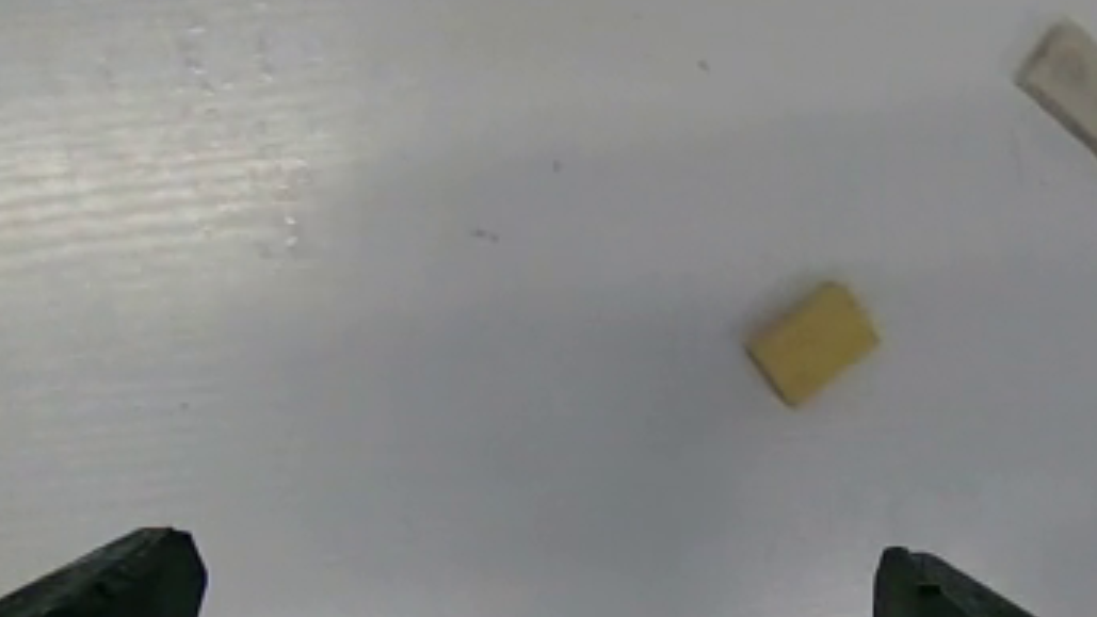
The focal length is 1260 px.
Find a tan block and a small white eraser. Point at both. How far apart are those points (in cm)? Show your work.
Tan block: pixel (823, 334), depth ≈ 36.0 cm
Small white eraser: pixel (1073, 78), depth ≈ 36.4 cm
Gap in the image plane ≈ 10.5 cm
Depth gap = 36.4 − 36.0 = 0.4 cm
Distance = √(gap in the image plane² + depth gap²) = √(10.5² + 0.4²) = 10.5 cm
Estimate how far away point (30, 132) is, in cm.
32.5
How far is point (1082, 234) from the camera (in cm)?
37.8
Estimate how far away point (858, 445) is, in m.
0.378
